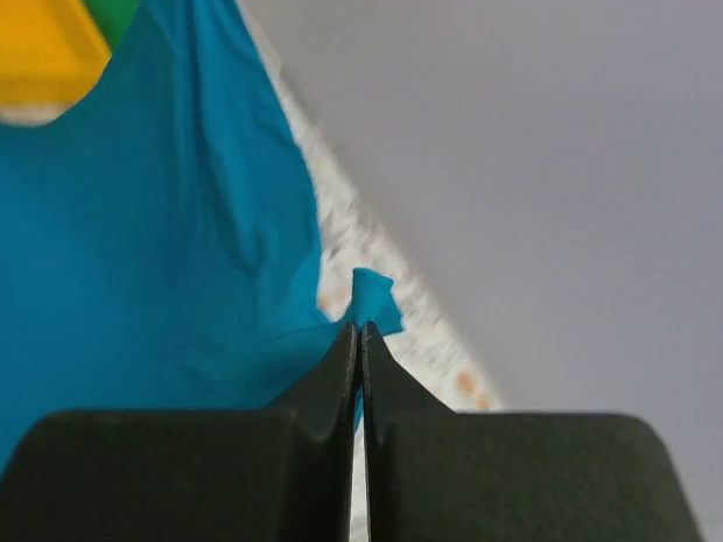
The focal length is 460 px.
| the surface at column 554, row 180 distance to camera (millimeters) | 565 |
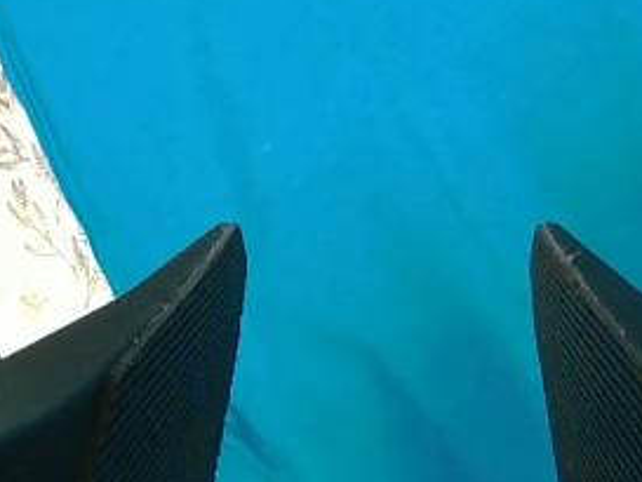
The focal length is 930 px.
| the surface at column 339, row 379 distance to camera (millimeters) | 267 |
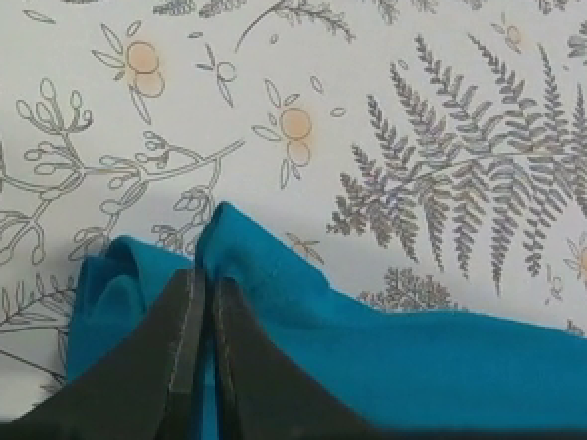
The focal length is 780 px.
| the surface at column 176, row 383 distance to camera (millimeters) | 90 |
